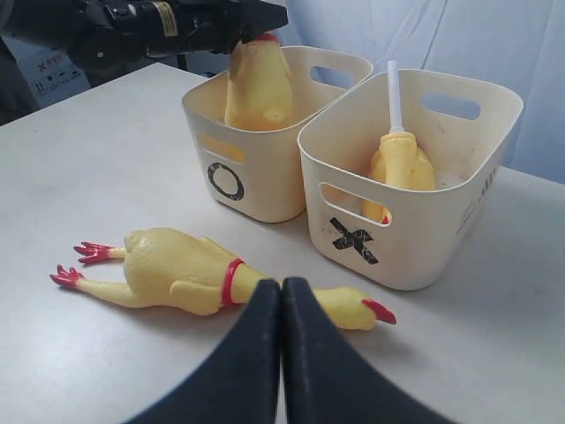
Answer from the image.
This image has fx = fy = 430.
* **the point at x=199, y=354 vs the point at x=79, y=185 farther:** The point at x=79, y=185
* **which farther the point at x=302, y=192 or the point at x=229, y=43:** The point at x=302, y=192
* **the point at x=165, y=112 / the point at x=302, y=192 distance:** 16.7 inches
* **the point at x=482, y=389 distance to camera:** 14.5 inches
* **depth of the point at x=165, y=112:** 33.1 inches
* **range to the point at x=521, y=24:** 24.7 inches
